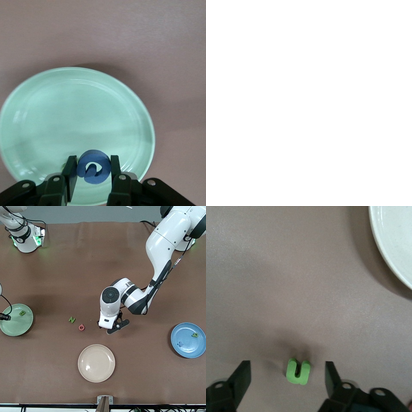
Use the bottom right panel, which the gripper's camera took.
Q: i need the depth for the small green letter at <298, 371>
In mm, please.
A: 173 mm
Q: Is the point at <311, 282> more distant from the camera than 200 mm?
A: no
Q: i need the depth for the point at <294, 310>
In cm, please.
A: 16.8 cm
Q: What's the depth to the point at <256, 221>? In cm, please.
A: 15.6 cm
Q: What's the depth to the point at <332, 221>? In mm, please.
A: 162 mm
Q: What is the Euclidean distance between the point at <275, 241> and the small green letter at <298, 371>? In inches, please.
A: 5.2 in
